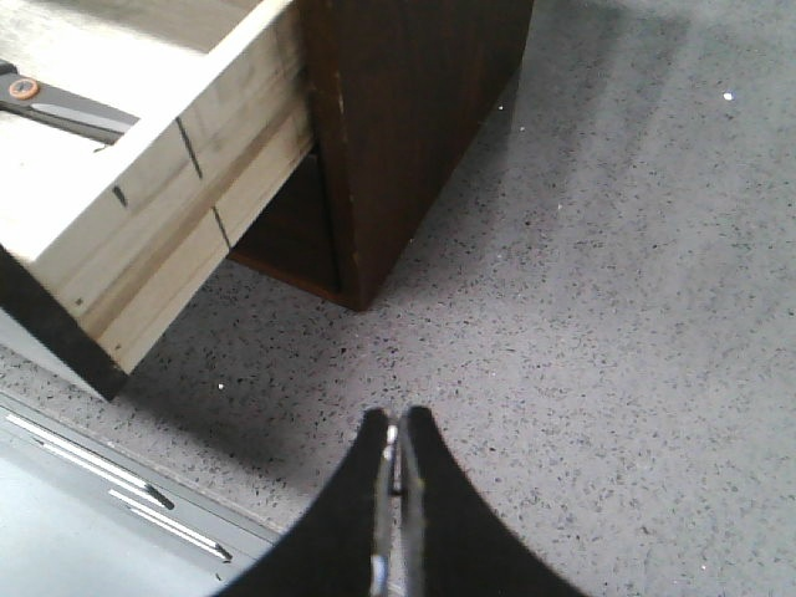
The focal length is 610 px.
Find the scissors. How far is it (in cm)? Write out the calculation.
Position in the image: (26, 96)
Opposite edges: (53, 126), (67, 92)
Apparent size = √((67 − 53)² + (126 − 92)²) = 37 px
True size ≈ 1.5 cm
Depth = focal length × true size / apparent size = 610 × 1.5 / 37 = 24.7 cm
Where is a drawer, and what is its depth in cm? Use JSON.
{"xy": [117, 229], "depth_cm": 16.2}
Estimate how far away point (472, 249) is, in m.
0.354
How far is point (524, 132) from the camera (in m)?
0.410
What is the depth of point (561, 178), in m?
0.385
